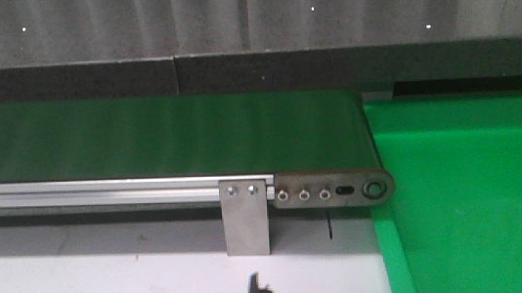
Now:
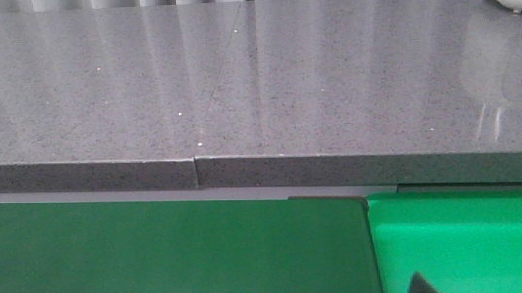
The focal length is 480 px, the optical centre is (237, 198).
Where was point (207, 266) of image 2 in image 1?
[184, 142]
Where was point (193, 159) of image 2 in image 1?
[172, 58]
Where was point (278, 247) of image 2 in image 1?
[263, 126]
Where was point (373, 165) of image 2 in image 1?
[367, 59]
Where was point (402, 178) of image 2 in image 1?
[397, 75]
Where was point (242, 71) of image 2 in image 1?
[229, 2]
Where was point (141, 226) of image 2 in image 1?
[113, 116]
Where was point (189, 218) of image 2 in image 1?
[166, 109]
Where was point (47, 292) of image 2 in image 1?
[4, 168]
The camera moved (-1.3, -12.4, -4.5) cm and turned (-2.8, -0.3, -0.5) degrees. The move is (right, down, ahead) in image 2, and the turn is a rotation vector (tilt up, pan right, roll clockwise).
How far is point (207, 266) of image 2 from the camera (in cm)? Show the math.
Match in image 1: (184, 142)
Lens distortion: small
Corrected for the turn = (184, 142) rotated by (2.8, 0.3, 0.5) degrees = (187, 118)
Parallax in y = 118 - 266 = -148 px
Pixels from centre = 118 - 198 = -80 px
Depth = (focal length * move down - pixels from centre * move ahead) / parallax = (480 * (-12.4) - (-80) * (-4.5)) / (-148) = (-5952 - 360) / (-148) = -6312 / (-148) = 42.6 cm
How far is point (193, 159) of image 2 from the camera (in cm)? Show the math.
Match in image 1: (172, 58)
Lens distortion: small
Corrected for the turn = (172, 58) rotated by (2.8, 0.3, 0.5) degrees = (175, 32)
Parallax in y = 32 - 159 = -127 px
Pixels from centre = 32 - 198 = -166 px
Depth = (focal length * move down - pixels from centre * move ahead) / parallax = (480 * (-12.4) - (-166) * (-4.5)) / (-127) = (-5952 - 747) / (-127) = -6699 / (-127) = 52.7 cm
